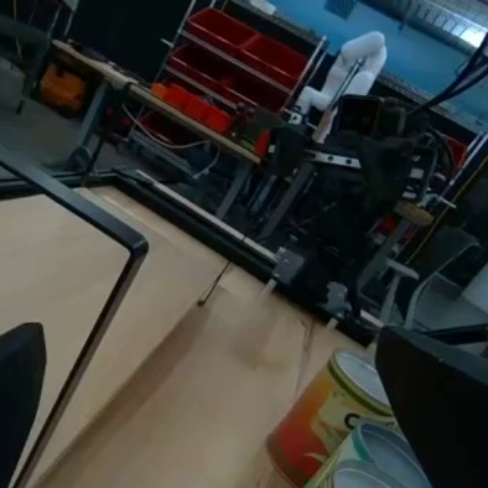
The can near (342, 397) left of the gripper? No
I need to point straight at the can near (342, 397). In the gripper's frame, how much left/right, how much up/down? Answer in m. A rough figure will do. Right: 0.11m, down: 0.15m
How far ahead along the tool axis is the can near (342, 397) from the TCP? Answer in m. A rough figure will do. 0.19m
